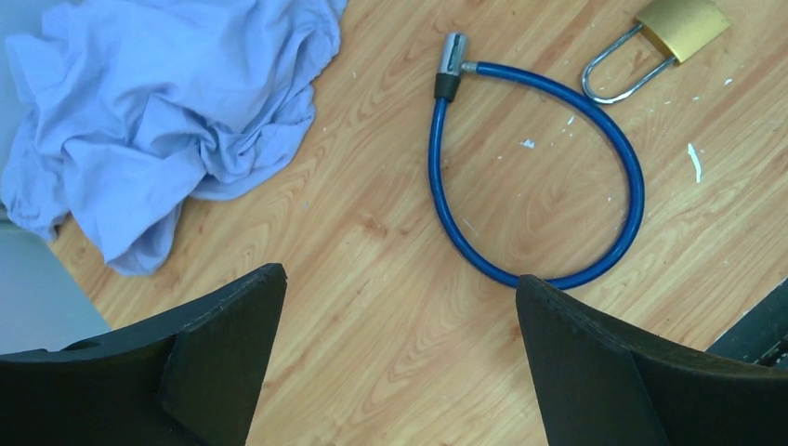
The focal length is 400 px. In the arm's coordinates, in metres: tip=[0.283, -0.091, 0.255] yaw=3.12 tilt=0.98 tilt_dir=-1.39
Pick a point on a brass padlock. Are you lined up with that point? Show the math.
Brass padlock: pixel (679, 23)
Where the gripper would land if it went straight down: (472, 267)
Offset right in the image ≈ 0.171 m
Offset up in the image ≈ 0.206 m
Image right, in the arm's axes = (cos(yaw), sin(yaw)) = (cos(3.12), sin(3.12)) = (-1.000, 0.022)
Image up, in the arm's axes = (-sin(yaw), cos(yaw)) = (-0.022, -1.000)
Move = offset right × image right + offset up × image up = 0.171 × (-1.000, 0.022) + 0.206 × (-0.022, -1.000) = (-0.176, -0.202) m
Goal = tip + move = (0.283, -0.091) + (-0.176, -0.202) = (0.107, -0.293) m
Distance to move = √((-0.176)² + (-0.202)²) = 0.268 m
Lined up (within 0.02 m)? 0.268 ≥ 0.02, so no
